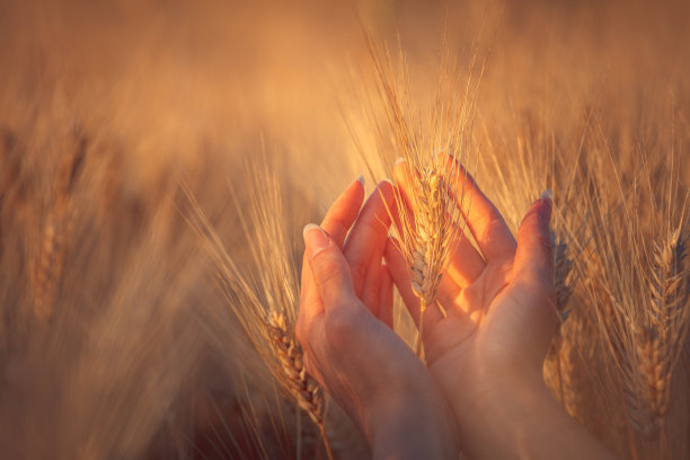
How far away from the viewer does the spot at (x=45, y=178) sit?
That's 42.7 cm.
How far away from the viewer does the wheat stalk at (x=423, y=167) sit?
That's 32.0 cm.
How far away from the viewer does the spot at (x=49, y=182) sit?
That's 42.6 cm.
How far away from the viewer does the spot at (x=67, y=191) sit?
That's 42.7 cm.
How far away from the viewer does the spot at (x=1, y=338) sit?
That's 35.7 cm.
